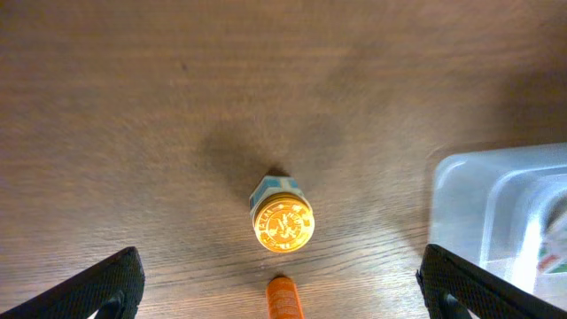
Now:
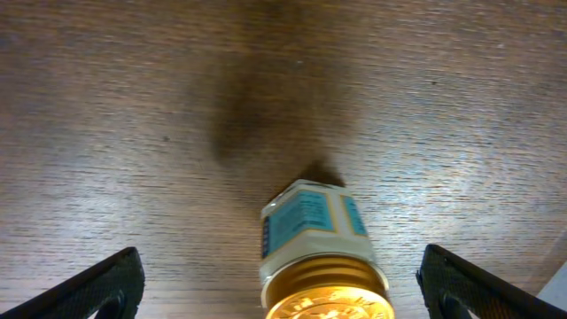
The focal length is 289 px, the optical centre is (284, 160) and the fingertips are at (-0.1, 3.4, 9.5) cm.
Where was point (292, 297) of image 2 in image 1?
[265, 209]
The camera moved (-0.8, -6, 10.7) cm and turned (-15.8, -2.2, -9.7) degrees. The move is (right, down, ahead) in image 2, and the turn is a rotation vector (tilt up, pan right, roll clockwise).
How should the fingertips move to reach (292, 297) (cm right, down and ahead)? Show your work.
Same point in image 1: (265, 209)
Lens distortion: small
With the camera's turn undone = (265, 209) rotated by (15.8, 2.2, 9.7) degrees = (275, 126)
Parallax in y = 126 − 297 = -171 px
Pixels from centre = 126 − 160 = -34 px
Depth = (focal length × move down − pixels from centre × move ahead) / parallax = (289 × (-6) − (-34) × 10.7) / (-171) = (-1734 − (-363.8)) / (-171) = -1370.2 / (-171) = 8.0 cm
Right of the camera = (x − centre x) × depth / focal length = (292 − 284) × 8.0 / 289 = 0.2 cm
Down from the camera = (y − centre y) × depth / focal length = (297 − 160) × 8.0 / 289 = 3.8 cm
Offset = (right, down, depth) − fingertips = (0.2, 3.8, 8.0) − (-0.1, 3.4, 9.5) = (0.3, 0.4, -1.5) cm
Between the fingers? yes
